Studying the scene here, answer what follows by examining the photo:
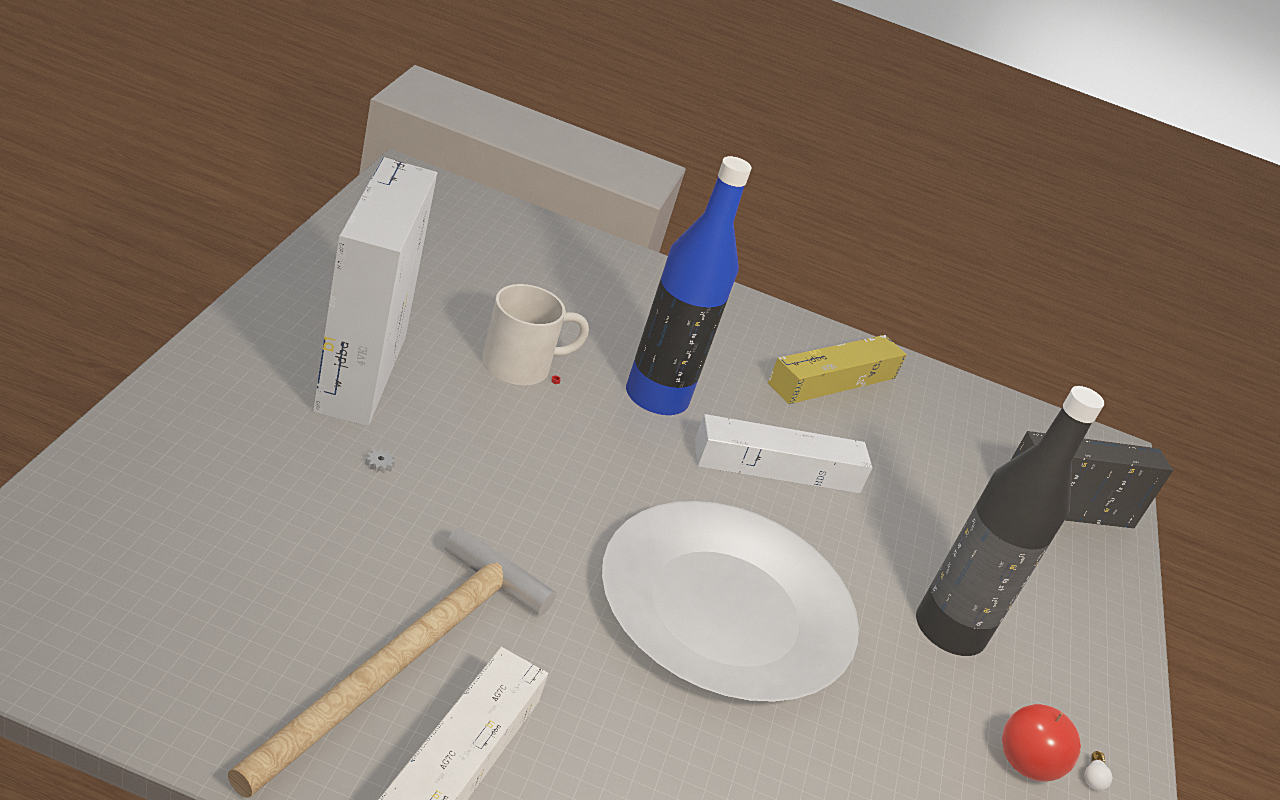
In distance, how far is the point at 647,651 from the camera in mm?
1169

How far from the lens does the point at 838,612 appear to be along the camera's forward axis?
1281 mm

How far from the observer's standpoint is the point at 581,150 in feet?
8.556

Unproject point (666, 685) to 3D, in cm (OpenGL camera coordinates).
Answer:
(2.3, -25.3, -117.4)

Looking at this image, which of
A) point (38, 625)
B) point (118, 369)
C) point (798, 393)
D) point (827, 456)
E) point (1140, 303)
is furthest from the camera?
point (1140, 303)

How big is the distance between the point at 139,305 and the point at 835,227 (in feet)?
6.556

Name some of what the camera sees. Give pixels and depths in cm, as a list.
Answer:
- gear (380, 461): 129.2 cm
- bottle (1006, 535): 121.3 cm

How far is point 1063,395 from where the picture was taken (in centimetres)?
348.2

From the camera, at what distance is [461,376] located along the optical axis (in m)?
1.443

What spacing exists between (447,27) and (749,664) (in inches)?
136.64

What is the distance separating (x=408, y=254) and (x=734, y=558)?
43.9cm

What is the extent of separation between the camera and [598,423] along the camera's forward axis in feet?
4.730

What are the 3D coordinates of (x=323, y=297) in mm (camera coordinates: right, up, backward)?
(-356, 115, -1490)

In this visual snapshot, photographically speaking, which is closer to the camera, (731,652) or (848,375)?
(731,652)

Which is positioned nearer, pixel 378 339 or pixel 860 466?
pixel 378 339

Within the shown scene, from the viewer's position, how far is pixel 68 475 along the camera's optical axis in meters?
1.182

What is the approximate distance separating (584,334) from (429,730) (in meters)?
0.546

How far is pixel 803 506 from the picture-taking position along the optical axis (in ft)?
4.667
